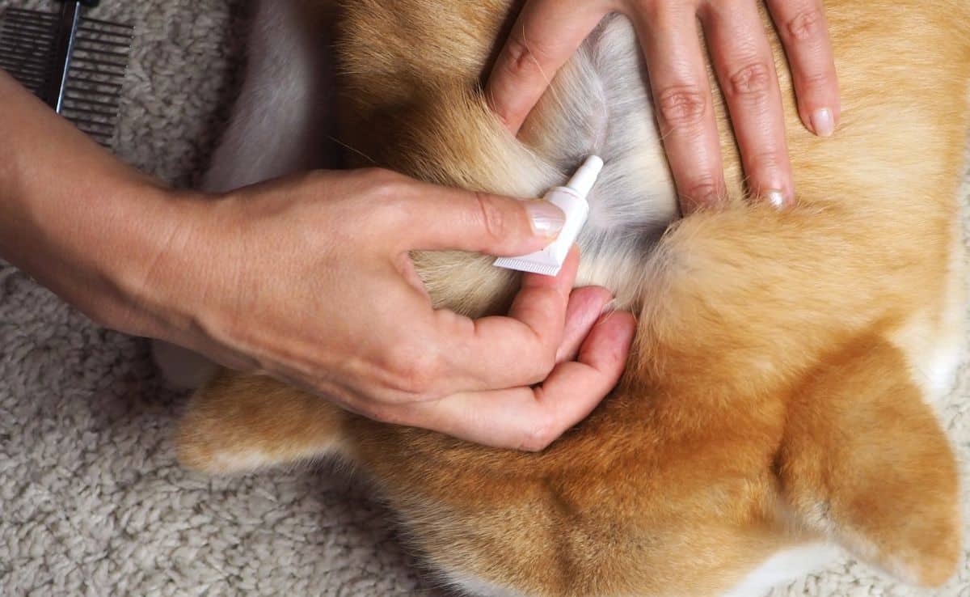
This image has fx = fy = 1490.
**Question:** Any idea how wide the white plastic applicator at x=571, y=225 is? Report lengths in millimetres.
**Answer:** Somewhere near 19 millimetres.

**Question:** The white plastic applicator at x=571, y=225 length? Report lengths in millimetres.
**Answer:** Roughly 52 millimetres.

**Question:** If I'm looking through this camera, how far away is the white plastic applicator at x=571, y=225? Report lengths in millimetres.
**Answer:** Close to 586 millimetres.

